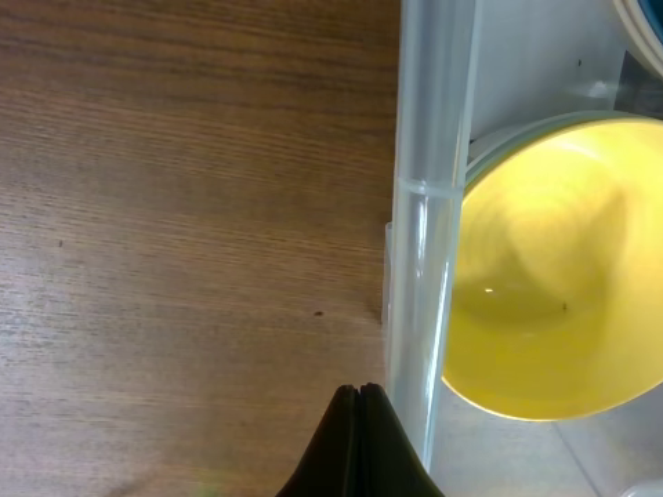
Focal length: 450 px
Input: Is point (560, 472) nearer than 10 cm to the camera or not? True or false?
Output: False
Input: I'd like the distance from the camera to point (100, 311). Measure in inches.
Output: It's 9.3 in away.
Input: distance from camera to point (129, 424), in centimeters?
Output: Around 27.0 cm.
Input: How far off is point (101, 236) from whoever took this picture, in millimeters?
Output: 220 mm.
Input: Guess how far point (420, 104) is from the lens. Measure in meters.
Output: The camera is 0.192 m from point (420, 104).
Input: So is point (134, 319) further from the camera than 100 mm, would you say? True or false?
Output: True
